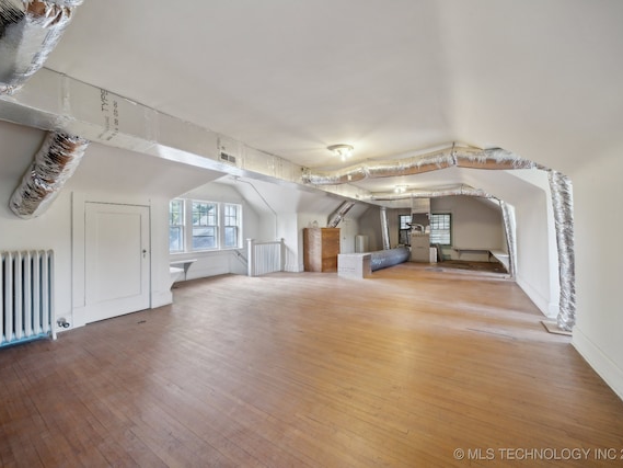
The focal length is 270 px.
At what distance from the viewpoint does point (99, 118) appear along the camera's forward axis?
2.14m

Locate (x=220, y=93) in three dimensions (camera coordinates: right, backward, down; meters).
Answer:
(-0.81, -2.33, -1.24)

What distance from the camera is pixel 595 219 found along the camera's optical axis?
240 cm

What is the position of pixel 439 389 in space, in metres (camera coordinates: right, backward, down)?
(0.96, -2.05, 1.18)

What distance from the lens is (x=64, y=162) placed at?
2272 mm

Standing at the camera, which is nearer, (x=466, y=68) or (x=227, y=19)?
(x=227, y=19)

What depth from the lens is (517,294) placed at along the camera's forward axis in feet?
16.5

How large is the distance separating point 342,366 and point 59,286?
3.52 meters

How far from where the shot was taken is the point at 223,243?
7.18 metres

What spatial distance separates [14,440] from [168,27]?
259 cm

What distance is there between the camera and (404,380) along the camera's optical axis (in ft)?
7.10

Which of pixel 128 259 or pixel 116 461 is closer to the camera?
pixel 116 461

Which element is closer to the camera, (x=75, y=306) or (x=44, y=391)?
(x=44, y=391)

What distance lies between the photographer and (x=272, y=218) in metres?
8.02

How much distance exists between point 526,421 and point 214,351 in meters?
2.51

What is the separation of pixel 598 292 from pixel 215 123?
4013mm

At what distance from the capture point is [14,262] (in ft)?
8.95

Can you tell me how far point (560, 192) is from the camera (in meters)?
2.94

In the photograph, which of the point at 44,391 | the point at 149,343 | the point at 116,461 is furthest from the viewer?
the point at 149,343

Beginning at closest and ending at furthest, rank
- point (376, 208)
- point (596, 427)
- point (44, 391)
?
point (596, 427), point (44, 391), point (376, 208)

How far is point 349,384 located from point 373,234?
404 inches

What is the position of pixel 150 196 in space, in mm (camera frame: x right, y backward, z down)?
(-2550, -4104, -588)

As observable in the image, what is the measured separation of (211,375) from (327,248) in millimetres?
5999
